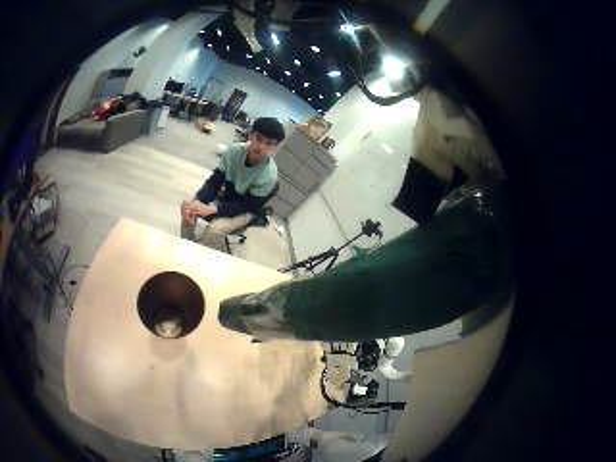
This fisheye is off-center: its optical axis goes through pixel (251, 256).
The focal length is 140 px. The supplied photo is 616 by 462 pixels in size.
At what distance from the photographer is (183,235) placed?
3.524 ft

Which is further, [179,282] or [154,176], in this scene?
[154,176]

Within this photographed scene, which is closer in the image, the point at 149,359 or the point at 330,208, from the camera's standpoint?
the point at 149,359

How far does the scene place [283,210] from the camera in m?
2.48

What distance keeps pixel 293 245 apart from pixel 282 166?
46.99 inches

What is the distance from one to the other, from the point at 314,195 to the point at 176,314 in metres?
2.36

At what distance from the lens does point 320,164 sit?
1.75m

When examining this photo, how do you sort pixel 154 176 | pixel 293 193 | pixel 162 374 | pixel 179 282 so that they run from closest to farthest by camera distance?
pixel 179 282 < pixel 162 374 < pixel 154 176 < pixel 293 193

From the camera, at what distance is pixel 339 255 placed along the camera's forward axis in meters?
1.41

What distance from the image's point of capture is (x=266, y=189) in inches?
36.29

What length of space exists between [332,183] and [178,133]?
11.776 ft

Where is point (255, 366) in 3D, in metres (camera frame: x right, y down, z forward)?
(0.002, 0.396, 0.436)

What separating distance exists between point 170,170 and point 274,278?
2222mm

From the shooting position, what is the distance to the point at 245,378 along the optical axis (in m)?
0.40

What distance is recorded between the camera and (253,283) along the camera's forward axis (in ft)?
2.07

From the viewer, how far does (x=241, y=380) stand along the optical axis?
1.266 ft

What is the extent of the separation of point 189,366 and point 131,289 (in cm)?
29.2

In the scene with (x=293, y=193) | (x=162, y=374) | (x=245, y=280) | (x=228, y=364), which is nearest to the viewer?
(x=162, y=374)

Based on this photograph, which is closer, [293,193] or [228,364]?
[228,364]

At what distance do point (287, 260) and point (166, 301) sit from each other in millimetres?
1884

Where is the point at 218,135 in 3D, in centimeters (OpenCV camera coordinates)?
(-113.9, -380.9, 361.3)

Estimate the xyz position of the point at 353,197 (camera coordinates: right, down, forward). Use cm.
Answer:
(116.5, -69.9, 142.0)

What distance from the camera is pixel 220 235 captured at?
0.91 m
